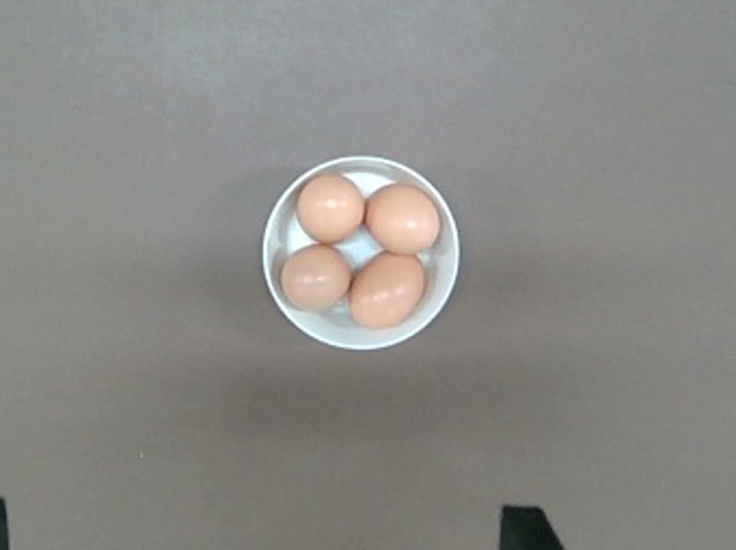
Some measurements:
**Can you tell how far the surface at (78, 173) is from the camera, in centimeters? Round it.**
54 cm.

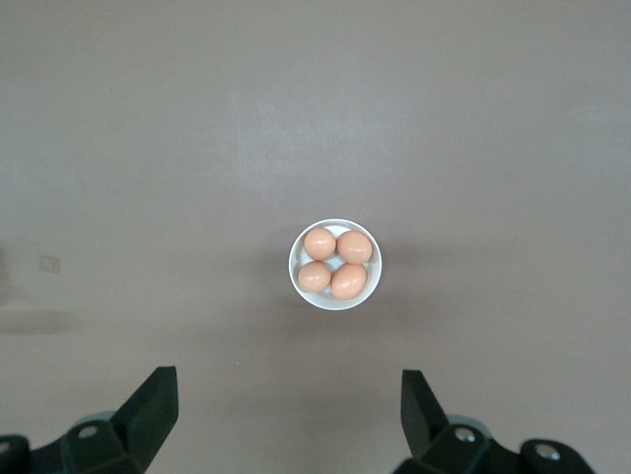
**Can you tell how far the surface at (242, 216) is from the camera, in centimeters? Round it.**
53 cm.

